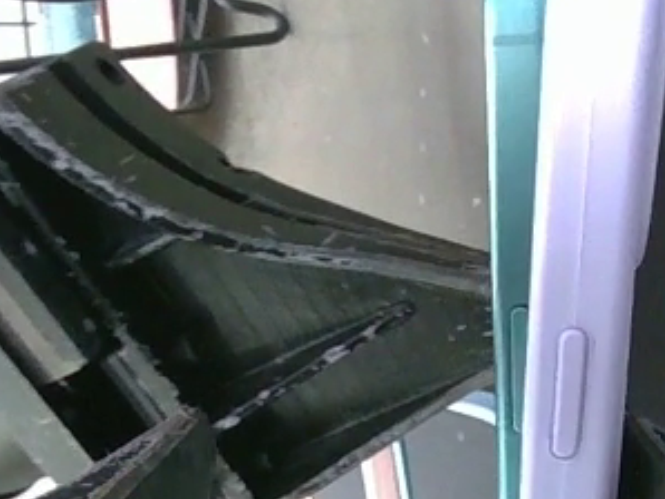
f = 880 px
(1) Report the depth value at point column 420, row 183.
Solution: 25.1 centimeters
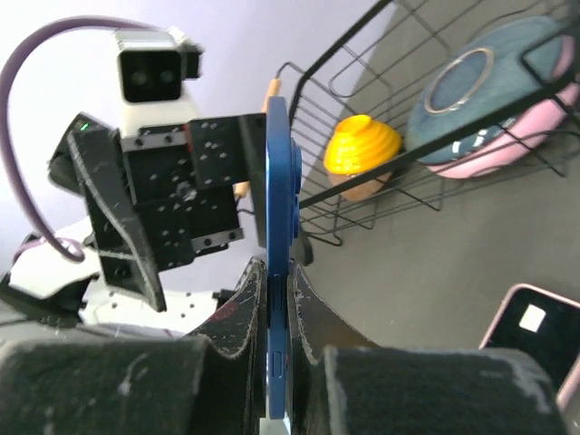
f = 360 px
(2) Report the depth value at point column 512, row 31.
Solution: 40.5 centimeters
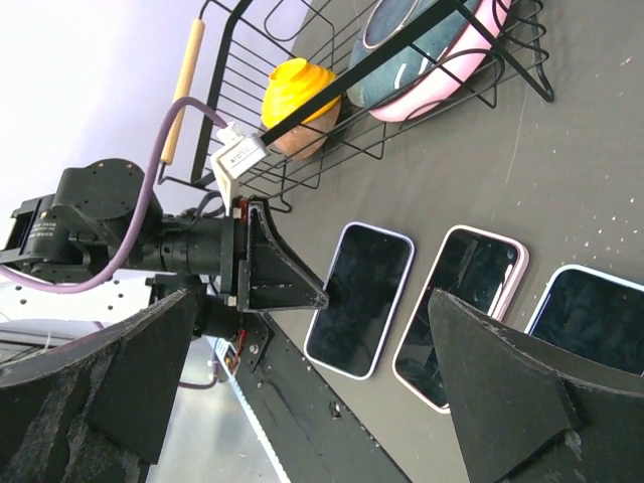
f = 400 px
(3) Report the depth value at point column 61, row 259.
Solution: 33.7 centimeters
